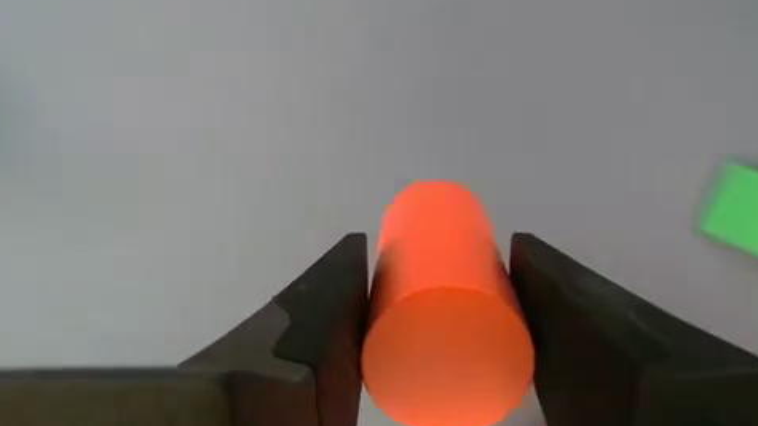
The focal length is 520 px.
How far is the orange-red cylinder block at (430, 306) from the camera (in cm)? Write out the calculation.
Physical span ≈ 2.4 cm
Edges: (371, 298), (523, 320)
Apparent span = √((523 − 371)² + (320 − 298)²) = 154 px
Distance from the camera = focal length × physical span ÷ apparent span = 520 × 2.4 ÷ 154 = 8.1 cm
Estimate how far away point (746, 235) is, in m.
0.202
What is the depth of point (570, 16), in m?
0.197
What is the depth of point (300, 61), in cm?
20.6
